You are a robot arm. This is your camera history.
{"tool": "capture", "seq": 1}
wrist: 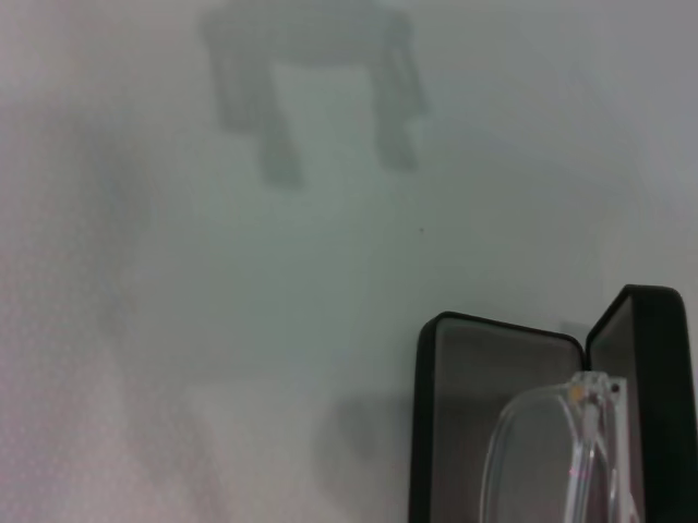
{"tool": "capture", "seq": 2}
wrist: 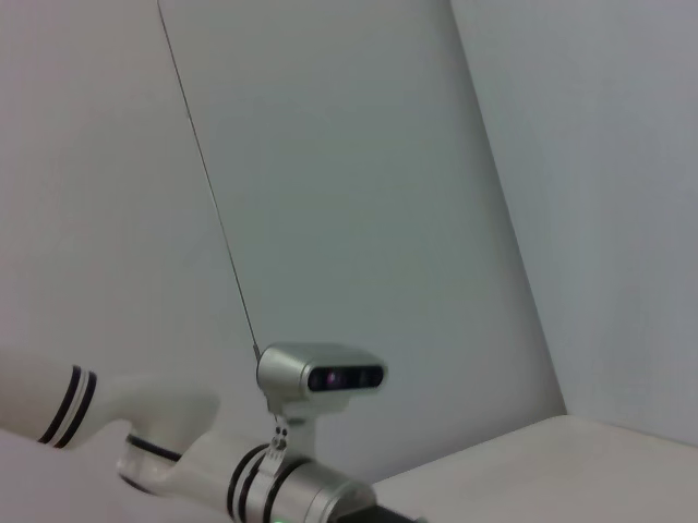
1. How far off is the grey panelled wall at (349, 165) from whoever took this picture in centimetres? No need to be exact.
82 cm
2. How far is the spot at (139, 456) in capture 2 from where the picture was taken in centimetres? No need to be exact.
49 cm
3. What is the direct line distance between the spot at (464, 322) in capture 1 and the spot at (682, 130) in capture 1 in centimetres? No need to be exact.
19 cm
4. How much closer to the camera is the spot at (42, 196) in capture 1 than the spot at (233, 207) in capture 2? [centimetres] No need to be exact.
55 cm
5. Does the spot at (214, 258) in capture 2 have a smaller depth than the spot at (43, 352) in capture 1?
no
